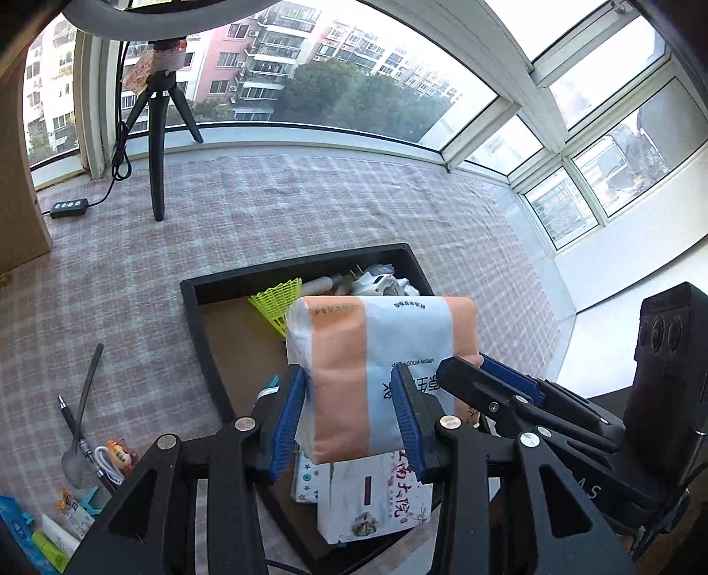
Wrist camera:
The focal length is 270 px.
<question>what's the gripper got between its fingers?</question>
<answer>it's got an orange and white soft-looking package with writing on it.</answer>
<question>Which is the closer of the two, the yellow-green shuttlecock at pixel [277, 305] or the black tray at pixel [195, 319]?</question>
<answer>black tray</answer>
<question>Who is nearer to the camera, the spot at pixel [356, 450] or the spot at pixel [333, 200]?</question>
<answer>spot at pixel [356, 450]</answer>
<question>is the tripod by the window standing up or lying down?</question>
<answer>the tripod is standing upright.</answer>
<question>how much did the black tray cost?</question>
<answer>can't tell from the photo</answer>
